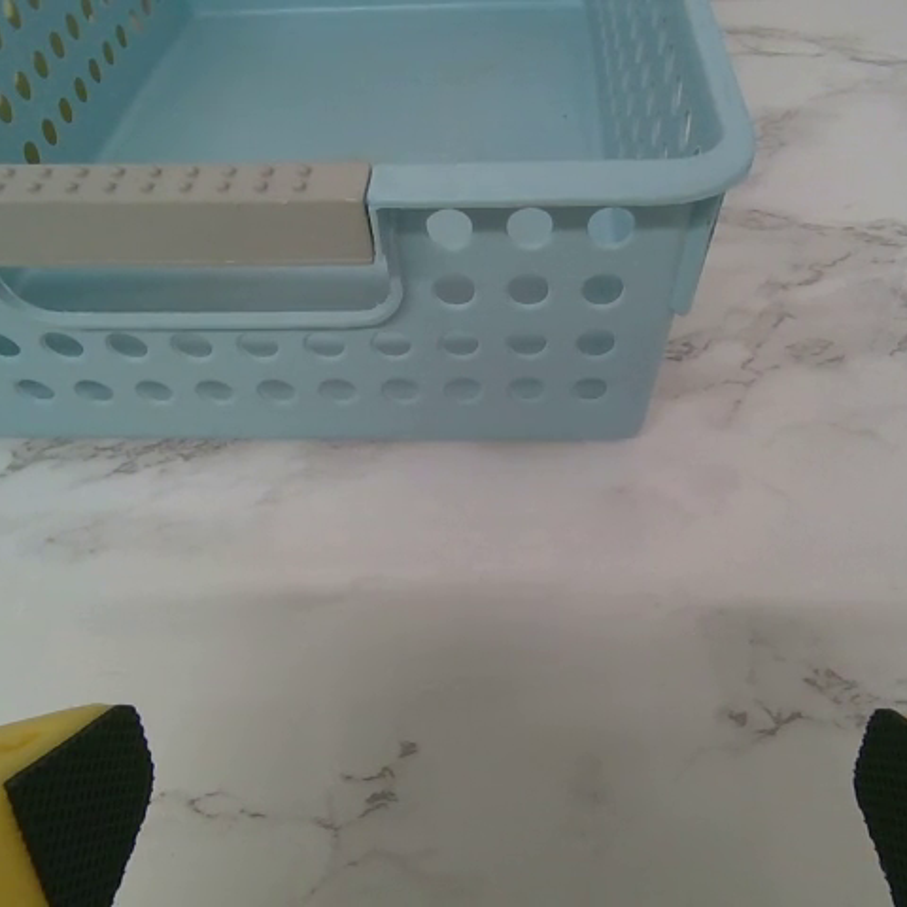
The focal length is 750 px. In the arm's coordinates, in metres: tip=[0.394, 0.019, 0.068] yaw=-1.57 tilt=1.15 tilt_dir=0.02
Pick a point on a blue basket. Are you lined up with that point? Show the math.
Blue basket: pixel (556, 146)
Going straight down, the gripper lands at: (516, 848)
Error right in the image ≈ 0.018 m
Error up in the image ≈ 0.231 m
Image right, in the arm's axes = (cos(yaw), sin(yaw)) = (cos(-1.57), sin(-1.57)) = (0.001, -1.000)
Image up, in the arm's axes = (-sin(yaw), cos(yaw)) = (1.000, 0.001)
Move = error right * image right + error up * image up = 0.018 * (0.001, -1.000) + 0.231 * (1.000, 0.001) = (0.231, -0.018) m
Goal = tip + move = (0.394, 0.019) + (0.231, -0.018) = (0.625, 0.001) m
Length of the move = sqrt(0.231^2 + (-0.018)^2) = 0.232 m
Lined up (within 0.02 m)? 0.232 >= 0.02, so no
